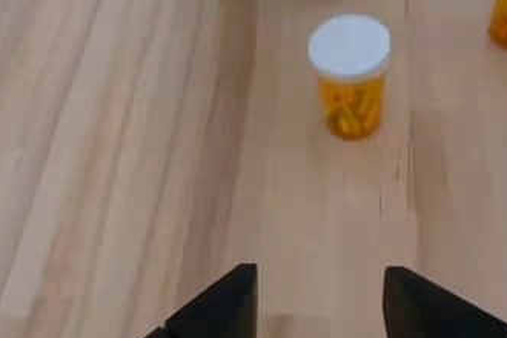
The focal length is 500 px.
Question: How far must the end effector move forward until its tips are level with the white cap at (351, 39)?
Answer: 19.8 centimetres

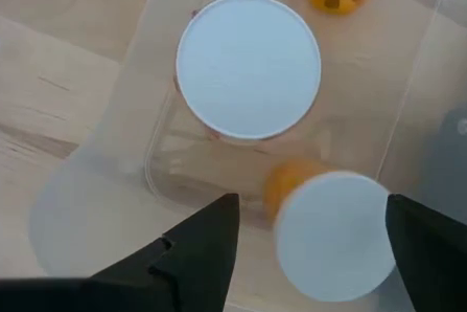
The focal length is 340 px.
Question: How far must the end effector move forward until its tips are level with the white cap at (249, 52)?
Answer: 1.0 centimetres

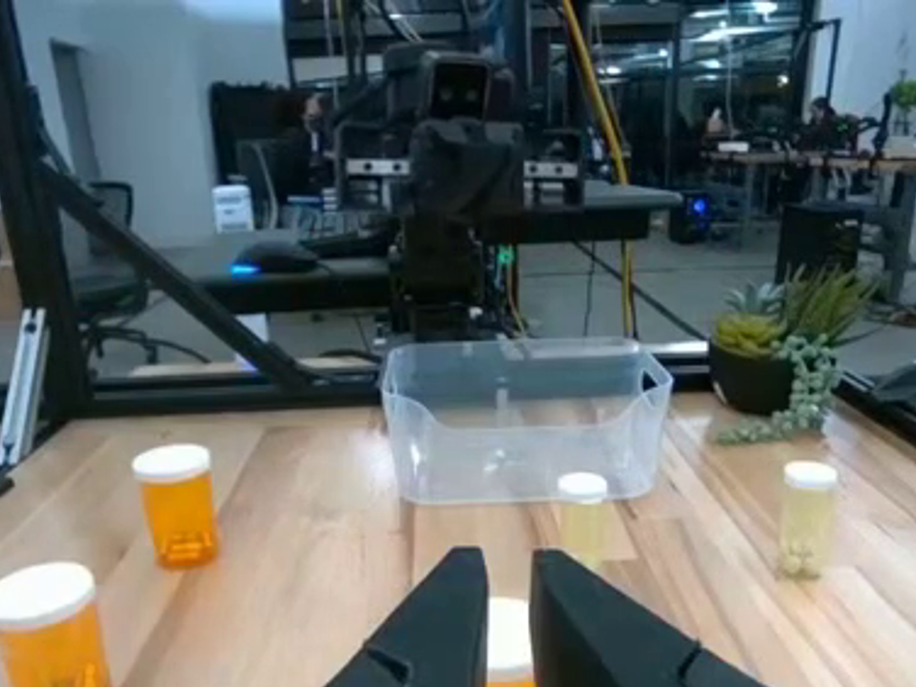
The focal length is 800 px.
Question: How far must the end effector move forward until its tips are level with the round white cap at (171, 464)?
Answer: 33.8 centimetres

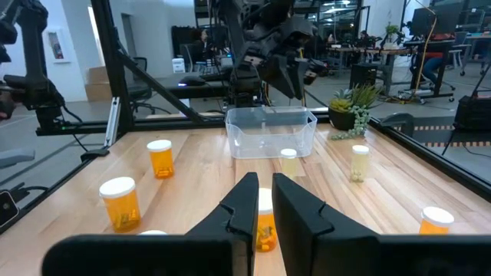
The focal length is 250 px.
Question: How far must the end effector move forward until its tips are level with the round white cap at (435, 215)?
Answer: 12.3 centimetres

